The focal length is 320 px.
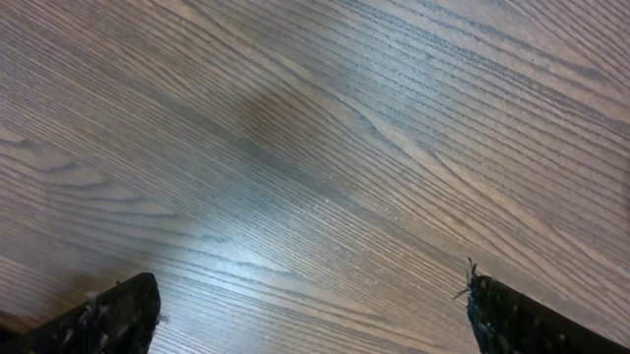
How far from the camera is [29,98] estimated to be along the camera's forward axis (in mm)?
254

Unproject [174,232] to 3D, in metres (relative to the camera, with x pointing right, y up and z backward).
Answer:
(-0.129, -0.050, -0.291)

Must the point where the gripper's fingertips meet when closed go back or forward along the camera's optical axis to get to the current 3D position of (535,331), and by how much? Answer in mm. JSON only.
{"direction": "back", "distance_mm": 28}

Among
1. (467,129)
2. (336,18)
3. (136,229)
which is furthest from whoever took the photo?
(136,229)

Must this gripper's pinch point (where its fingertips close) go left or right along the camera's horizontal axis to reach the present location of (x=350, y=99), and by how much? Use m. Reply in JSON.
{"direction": "right", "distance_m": 0.029}

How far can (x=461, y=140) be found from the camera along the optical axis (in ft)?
0.88

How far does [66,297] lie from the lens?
31.1cm

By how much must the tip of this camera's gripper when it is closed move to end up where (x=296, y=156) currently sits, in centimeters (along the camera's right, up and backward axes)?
(-1.6, 5.2, -17.6)

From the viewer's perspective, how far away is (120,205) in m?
0.28

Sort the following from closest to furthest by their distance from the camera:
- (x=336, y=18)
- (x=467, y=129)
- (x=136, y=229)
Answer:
1. (x=336, y=18)
2. (x=467, y=129)
3. (x=136, y=229)

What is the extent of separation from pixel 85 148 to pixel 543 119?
38.5cm

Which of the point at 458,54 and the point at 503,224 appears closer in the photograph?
the point at 458,54

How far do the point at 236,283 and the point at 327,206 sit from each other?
0.386 feet

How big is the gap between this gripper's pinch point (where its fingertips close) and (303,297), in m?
0.23

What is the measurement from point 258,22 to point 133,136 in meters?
0.14

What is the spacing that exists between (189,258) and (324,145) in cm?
16.5

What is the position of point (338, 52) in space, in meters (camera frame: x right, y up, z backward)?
(0.017, 0.097, -0.246)

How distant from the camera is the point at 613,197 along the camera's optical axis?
286 mm

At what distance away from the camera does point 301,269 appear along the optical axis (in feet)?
1.00

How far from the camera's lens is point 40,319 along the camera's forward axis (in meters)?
0.32

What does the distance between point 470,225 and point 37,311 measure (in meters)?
0.43

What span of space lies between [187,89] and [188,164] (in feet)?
0.20

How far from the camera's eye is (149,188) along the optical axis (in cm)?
27.8

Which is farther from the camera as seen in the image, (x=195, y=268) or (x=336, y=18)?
(x=195, y=268)

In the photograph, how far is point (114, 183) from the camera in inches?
10.86

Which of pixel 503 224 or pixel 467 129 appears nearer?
pixel 467 129

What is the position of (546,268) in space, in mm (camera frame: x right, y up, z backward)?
(224, -88, -308)
